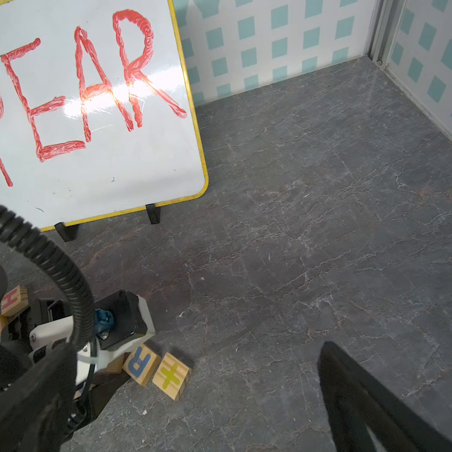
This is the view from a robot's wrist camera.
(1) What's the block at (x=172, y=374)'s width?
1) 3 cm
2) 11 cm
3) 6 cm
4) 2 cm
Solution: 1
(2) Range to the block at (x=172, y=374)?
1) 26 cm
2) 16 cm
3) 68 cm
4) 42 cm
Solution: 1
